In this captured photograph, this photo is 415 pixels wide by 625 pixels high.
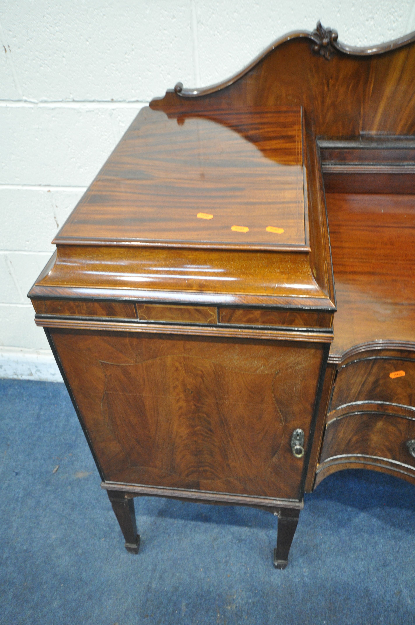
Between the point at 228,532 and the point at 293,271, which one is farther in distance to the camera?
the point at 228,532

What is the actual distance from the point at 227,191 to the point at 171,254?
0.13 m

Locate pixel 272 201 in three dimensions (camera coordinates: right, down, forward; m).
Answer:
(0.09, -0.15, 0.54)

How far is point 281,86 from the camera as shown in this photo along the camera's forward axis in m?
0.76

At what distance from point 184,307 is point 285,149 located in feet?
1.03

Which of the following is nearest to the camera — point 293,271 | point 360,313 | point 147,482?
point 293,271

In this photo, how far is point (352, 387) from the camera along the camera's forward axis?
2.24 feet

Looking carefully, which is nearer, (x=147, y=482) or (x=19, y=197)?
(x=147, y=482)

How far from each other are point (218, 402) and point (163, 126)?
481 mm

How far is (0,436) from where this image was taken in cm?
125

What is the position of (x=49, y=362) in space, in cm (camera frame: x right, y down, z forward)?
(-52, 16, 136)

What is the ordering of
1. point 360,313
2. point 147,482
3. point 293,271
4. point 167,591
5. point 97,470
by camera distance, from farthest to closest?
1. point 97,470
2. point 167,591
3. point 147,482
4. point 360,313
5. point 293,271

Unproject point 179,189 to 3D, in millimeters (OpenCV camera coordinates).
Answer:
(-39, -172, 578)

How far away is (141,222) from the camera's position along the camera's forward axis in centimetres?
53

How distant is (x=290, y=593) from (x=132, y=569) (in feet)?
1.16

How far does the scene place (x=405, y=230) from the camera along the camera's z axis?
2.44ft

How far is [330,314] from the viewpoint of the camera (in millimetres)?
478

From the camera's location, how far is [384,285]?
66 centimetres

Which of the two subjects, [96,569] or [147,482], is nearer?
[147,482]

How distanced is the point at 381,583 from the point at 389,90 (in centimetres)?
100

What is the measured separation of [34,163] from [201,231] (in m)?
0.70

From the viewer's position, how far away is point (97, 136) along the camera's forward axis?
95cm

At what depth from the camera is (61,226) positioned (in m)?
1.11
